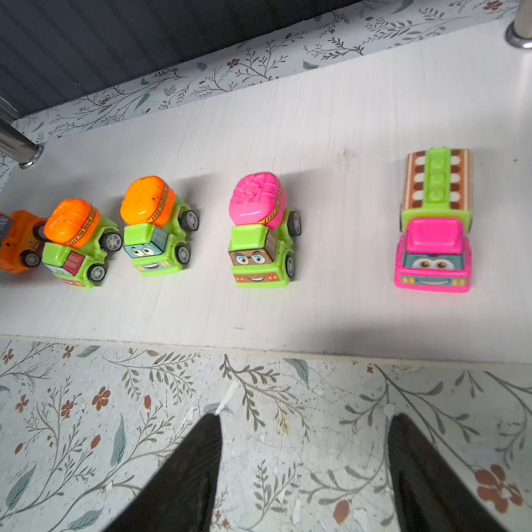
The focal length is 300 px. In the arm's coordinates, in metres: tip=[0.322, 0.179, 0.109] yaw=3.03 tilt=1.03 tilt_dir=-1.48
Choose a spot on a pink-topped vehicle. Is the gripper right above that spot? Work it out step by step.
Pink-topped vehicle: pixel (434, 250)
Spot straight below the gripper: (355, 436)
Gap right in the picture ≈ 0.051 m
Gap up in the picture ≈ 0.054 m
Picture right, in the arm's axes = (cos(yaw), sin(yaw)) = (cos(3.03), sin(3.03)) = (-0.994, 0.111)
Picture up, in the arm's axes = (-sin(yaw), cos(yaw)) = (-0.111, -0.994)
Move = gap right · picture right + gap up · picture up = 0.051 · (-0.994, 0.111) + 0.054 · (-0.111, -0.994) = (-0.057, -0.048) m
Target = tip + move = (0.322, 0.179) + (-0.057, -0.048) = (0.265, 0.131) m
Distance to move = √((-0.057)² + (-0.048)²) = 0.075 m
Lined up (within 0.02 m)? 0.075 ≥ 0.02, so no
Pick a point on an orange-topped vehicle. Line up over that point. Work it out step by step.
Orange-topped vehicle: pixel (82, 233)
Spot straight below the gripper: (355, 436)
Gap right in the picture ≈ -0.146 m
Gap up in the picture ≈ 0.105 m
Picture right, in the arm's axes = (cos(yaw), sin(yaw)) = (cos(3.03), sin(3.03)) = (-0.994, 0.111)
Picture up, in the arm's axes = (-sin(yaw), cos(yaw)) = (-0.111, -0.994)
Move = gap right · picture right + gap up · picture up = -0.146 · (-0.994, 0.111) + 0.105 · (-0.111, -0.994) = (0.133, -0.121) m
Target = tip + move = (0.322, 0.179) + (0.133, -0.121) = (0.455, 0.058) m
Distance to move = √(0.133² + (-0.121)²) = 0.180 m
Lined up to begin with (within 0.02 m)? 0.180 ≥ 0.02, so no
